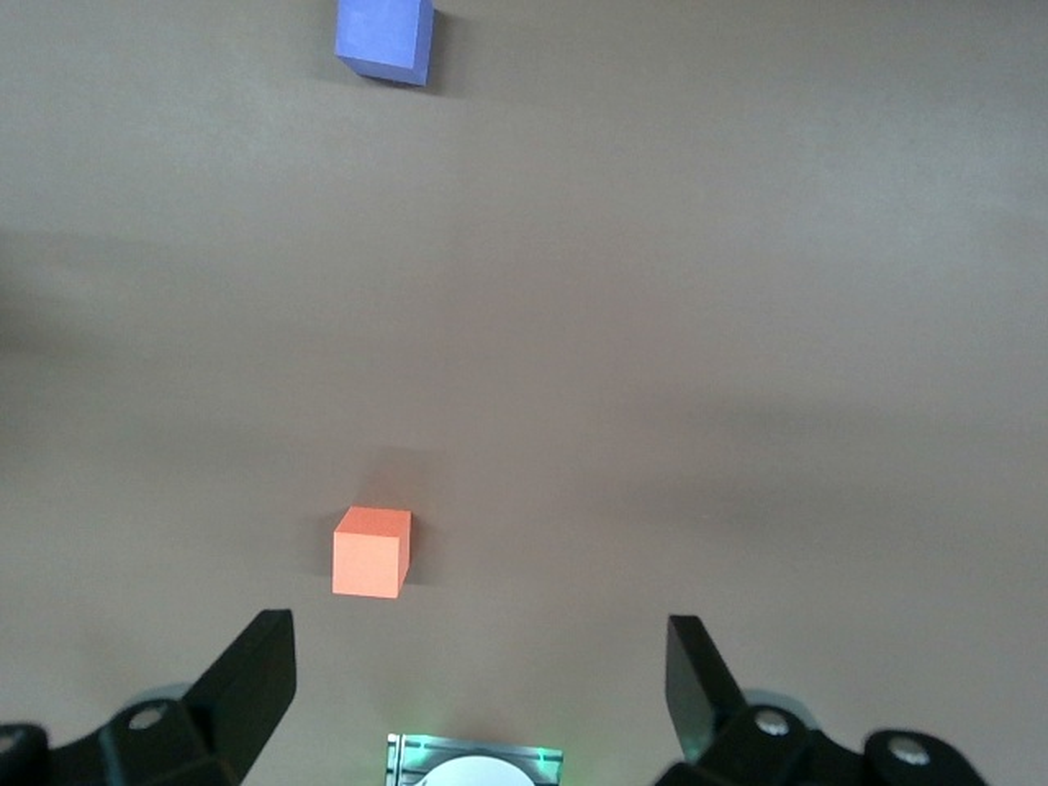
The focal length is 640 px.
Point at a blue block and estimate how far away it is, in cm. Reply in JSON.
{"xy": [383, 36], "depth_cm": 46.6}
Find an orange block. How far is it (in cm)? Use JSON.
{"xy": [372, 536], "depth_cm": 57.1}
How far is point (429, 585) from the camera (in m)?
0.648
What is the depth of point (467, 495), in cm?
62.3
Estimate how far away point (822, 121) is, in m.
0.537
